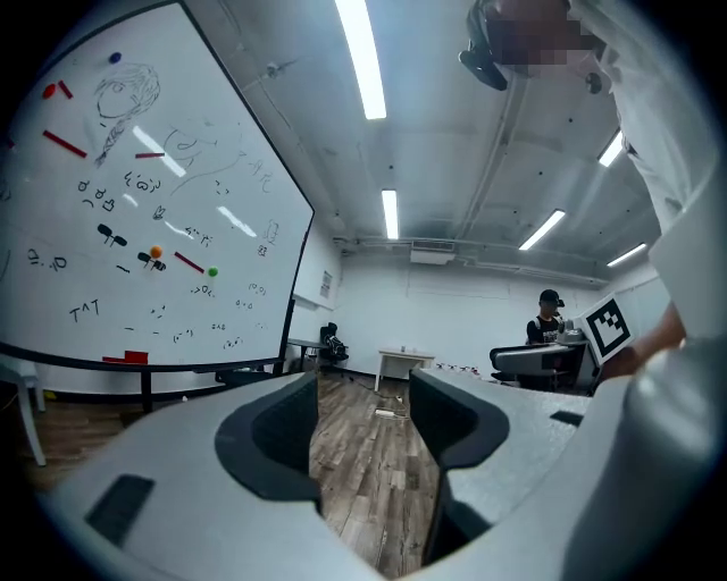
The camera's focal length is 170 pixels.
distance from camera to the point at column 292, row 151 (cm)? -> 184.5
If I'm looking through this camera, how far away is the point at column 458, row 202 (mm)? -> 2800
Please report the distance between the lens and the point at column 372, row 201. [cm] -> 304.1
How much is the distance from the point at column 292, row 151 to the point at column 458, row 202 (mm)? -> 2903
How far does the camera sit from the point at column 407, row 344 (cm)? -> 387.4
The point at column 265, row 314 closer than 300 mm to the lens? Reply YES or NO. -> NO
